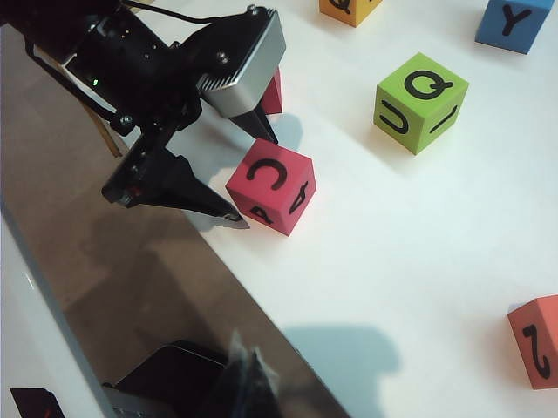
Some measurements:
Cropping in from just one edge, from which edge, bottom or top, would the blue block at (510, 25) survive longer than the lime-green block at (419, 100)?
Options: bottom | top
bottom
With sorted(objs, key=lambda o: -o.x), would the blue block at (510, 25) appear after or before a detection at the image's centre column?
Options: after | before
before
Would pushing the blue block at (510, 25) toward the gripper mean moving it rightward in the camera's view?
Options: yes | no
no
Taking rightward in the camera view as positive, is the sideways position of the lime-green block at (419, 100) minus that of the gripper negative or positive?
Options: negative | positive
positive
